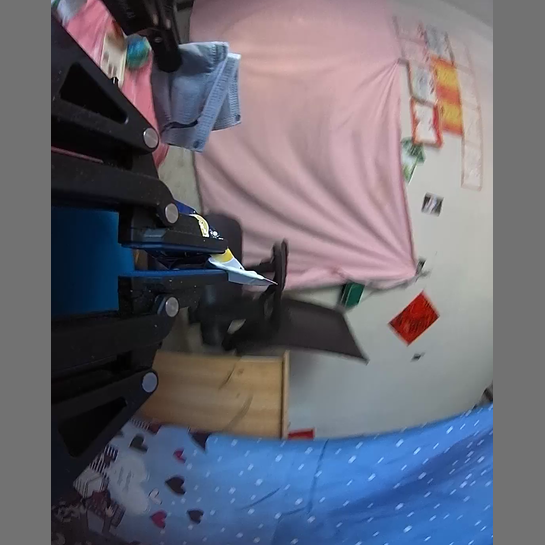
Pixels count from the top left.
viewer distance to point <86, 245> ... 0.31 metres
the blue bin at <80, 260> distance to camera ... 0.32 metres
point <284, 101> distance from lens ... 0.98 metres
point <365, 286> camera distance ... 1.31 metres
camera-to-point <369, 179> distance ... 1.12 metres
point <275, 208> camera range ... 1.18 metres
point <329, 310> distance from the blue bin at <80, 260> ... 1.01 metres
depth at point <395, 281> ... 1.27 metres
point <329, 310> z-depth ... 1.11 metres
